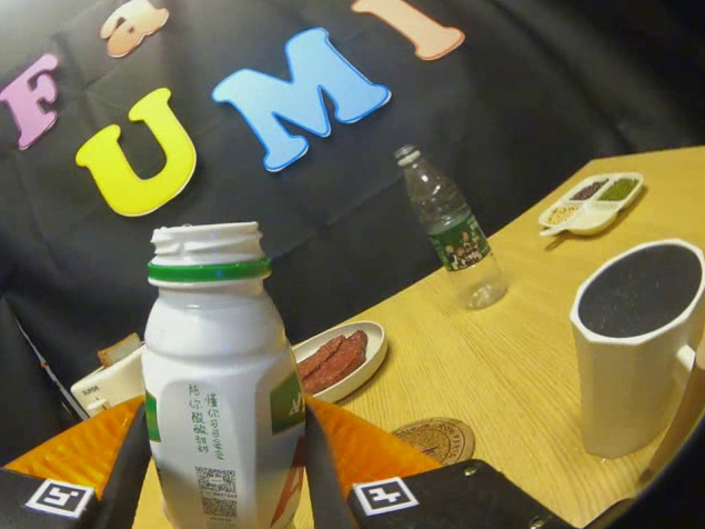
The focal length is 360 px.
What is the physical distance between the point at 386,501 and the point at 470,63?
96.0cm

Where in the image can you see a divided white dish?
[598, 208]

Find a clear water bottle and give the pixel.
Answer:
[454, 231]

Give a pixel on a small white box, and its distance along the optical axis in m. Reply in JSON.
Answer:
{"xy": [109, 380], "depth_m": 0.384}

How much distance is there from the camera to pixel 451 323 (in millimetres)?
394

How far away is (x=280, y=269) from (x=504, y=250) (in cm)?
45.2

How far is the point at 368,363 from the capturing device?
0.330 m

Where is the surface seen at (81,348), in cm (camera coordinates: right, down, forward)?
(-68.9, 27.0, 73.9)

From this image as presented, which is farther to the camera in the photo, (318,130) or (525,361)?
(318,130)

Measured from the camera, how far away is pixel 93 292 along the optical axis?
2.387 ft

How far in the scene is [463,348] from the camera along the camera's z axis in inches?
12.67

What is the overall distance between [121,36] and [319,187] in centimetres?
82.9

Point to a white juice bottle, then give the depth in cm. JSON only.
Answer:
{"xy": [221, 396], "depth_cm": 8.8}

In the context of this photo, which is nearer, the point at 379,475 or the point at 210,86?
the point at 379,475

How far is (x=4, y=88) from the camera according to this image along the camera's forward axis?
674 millimetres

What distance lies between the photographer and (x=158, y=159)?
73.9 cm

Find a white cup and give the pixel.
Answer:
(636,348)

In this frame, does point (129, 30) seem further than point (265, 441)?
Yes

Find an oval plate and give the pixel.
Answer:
[374,355]

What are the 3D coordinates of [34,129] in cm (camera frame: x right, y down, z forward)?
(-89.2, -47.6, 69.6)

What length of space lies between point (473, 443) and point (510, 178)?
733 millimetres

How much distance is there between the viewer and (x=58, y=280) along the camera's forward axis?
28.07 inches

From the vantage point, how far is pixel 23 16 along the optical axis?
700 mm
